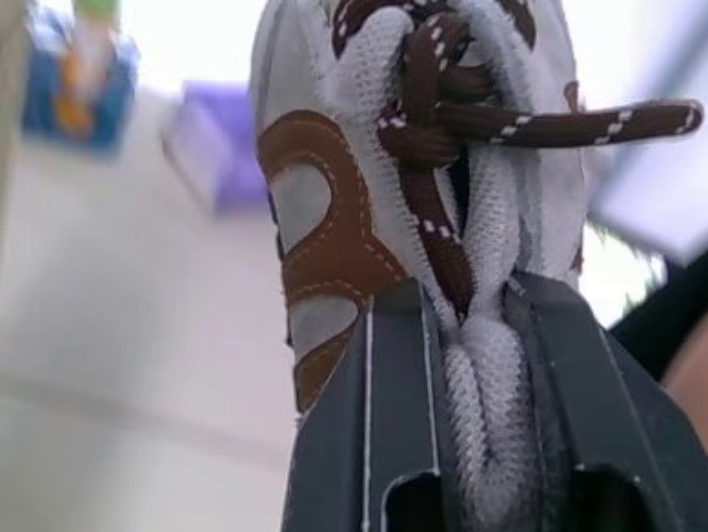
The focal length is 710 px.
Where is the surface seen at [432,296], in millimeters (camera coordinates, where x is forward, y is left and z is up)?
(93, -10, -4)

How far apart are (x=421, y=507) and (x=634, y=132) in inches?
2.16

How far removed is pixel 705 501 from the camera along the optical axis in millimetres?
58

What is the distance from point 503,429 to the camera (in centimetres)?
7.3

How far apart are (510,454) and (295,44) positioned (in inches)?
2.78

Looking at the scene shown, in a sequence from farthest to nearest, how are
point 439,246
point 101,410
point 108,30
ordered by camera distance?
point 108,30, point 101,410, point 439,246

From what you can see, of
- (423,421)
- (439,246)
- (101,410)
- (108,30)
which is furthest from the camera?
(108,30)

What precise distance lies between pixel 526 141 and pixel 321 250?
33 millimetres

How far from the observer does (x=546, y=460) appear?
0.069 meters

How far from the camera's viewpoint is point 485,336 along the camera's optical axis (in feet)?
0.271

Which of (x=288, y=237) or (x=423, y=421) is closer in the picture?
(x=423, y=421)

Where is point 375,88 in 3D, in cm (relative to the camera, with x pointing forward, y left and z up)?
(9.9, -0.3, 2.5)

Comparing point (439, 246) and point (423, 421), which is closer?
point (423, 421)

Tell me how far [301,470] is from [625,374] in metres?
0.034

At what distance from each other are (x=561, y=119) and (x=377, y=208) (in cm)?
2.7

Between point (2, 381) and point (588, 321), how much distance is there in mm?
371

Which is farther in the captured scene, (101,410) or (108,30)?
(108,30)

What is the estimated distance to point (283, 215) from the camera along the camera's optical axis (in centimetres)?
11.1

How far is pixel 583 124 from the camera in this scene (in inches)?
3.50

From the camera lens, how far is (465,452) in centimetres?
7.1

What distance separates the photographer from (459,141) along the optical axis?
96mm

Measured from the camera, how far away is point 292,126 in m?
0.109

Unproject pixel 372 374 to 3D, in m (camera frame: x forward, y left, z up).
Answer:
(0.073, -0.002, -0.011)
